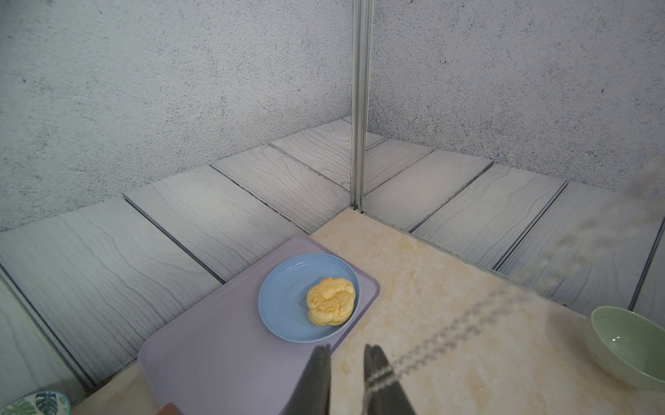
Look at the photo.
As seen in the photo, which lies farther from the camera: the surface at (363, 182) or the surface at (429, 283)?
The surface at (363, 182).

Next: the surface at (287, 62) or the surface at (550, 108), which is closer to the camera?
The surface at (550, 108).

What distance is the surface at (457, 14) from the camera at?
25 inches.

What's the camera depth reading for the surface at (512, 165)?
29 inches.

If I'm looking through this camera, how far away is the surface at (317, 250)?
22 inches.

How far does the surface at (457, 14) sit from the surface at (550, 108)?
14 inches.

